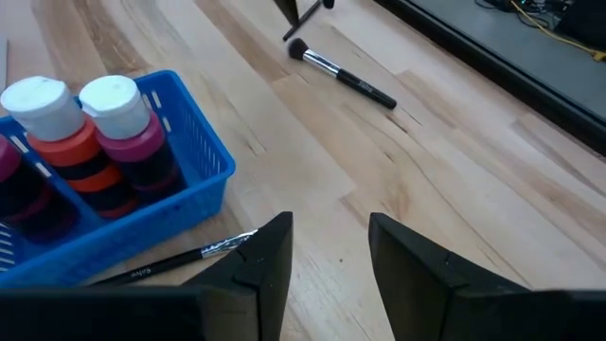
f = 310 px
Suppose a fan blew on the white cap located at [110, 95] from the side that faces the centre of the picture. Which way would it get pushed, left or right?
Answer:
Left.
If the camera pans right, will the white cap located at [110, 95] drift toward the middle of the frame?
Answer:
No.
